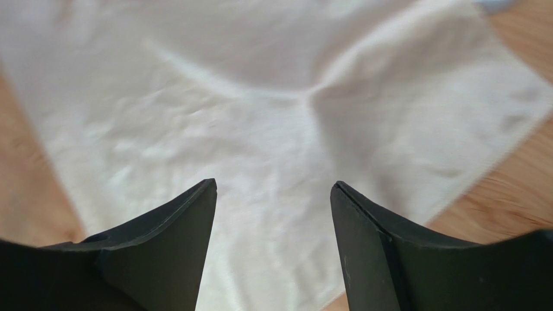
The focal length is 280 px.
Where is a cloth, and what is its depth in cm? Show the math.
Pixel: (281, 96)
Opposite edges: (49, 155), (505, 155)
Span in the image = 505 - 49 = 456 px
True span ~ 46.3 cm
Distance = focal length * true span / span in the image = 280 * 46.3 / 456 = 28.4 cm
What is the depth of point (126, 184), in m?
0.301
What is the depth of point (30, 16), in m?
0.324
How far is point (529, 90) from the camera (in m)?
0.228
